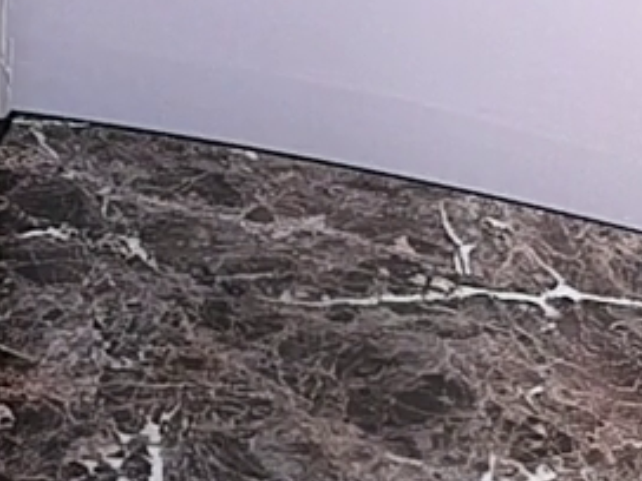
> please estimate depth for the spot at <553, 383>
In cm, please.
~41.2 centimeters.
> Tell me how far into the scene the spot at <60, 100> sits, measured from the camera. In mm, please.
~533 millimeters.
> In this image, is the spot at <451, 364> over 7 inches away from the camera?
Yes.
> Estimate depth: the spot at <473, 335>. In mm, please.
~426 millimeters.
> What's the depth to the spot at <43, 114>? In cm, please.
~52.7 centimeters.
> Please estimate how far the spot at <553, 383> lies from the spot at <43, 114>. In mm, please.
~369 millimeters.
